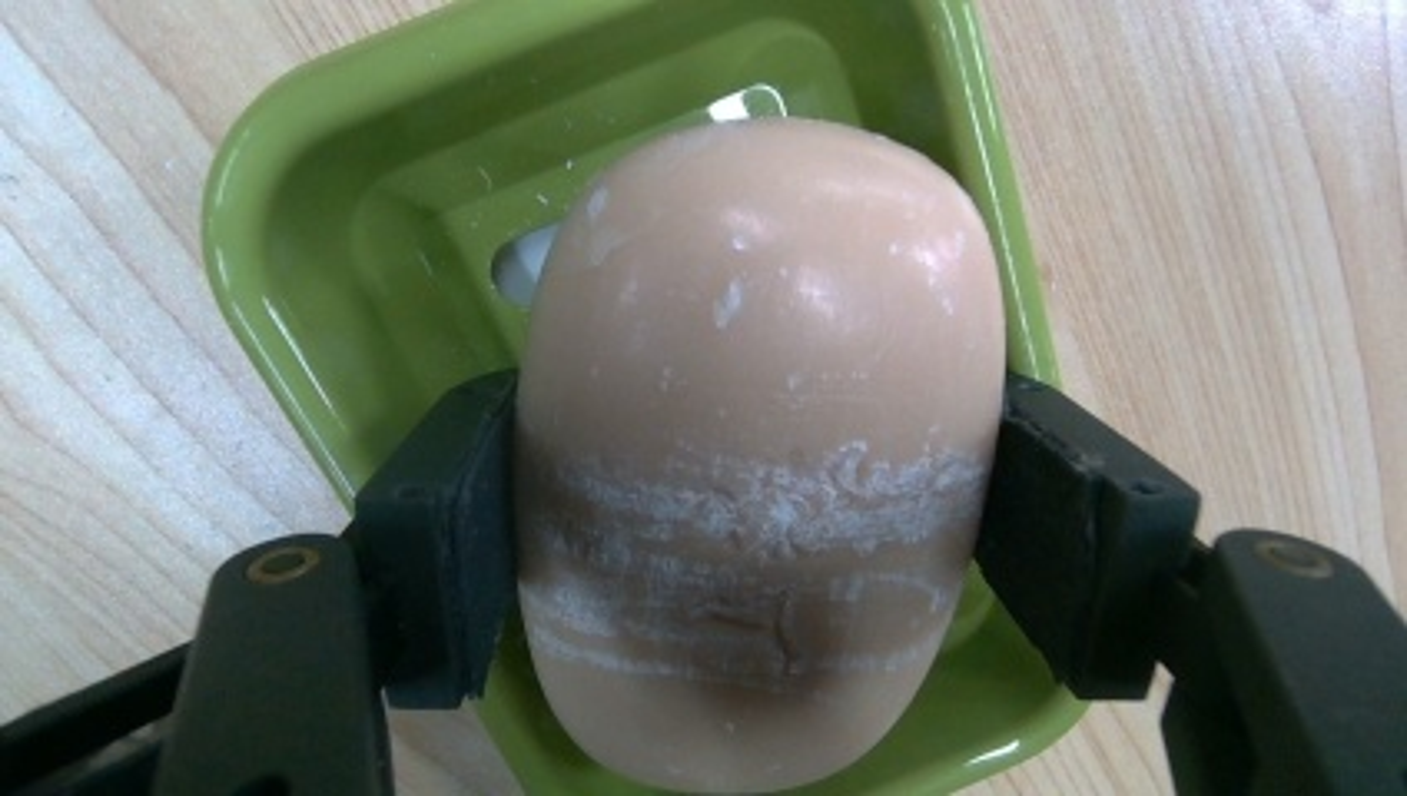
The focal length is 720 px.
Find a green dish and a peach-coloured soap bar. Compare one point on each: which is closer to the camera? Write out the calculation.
Green dish: pixel (423, 147), depth ≈ 9.5 cm
Peach-coloured soap bar: pixel (758, 389), depth ≈ 6.8 cm
Compare the depths: 6.8 < 9.5
Answer: peach-coloured soap bar
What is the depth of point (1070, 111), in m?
0.120
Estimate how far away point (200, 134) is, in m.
0.104
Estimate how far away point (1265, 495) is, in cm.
14.6
